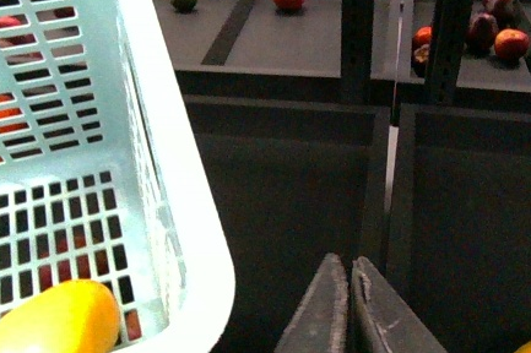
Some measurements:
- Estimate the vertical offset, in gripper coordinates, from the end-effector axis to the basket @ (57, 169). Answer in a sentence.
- For the arm to point straight at the basket @ (57, 169), its up/down shift in the tool frame is 14.0 centimetres down.
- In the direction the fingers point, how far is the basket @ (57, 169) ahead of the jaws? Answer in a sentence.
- Counting only the direction the gripper points, the basket is ahead of the jaw tips by 27.7 centimetres.
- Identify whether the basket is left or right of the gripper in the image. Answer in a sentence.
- To reach the basket, the hand has to go left.
